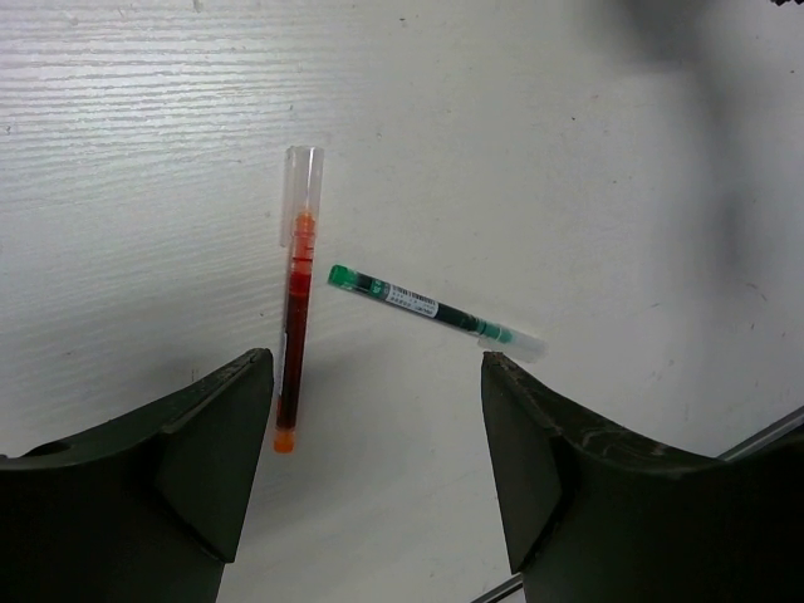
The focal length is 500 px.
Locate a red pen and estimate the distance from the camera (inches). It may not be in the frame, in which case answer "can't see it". (298, 341), 9 inches
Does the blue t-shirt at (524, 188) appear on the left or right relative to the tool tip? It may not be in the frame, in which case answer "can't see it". can't see it
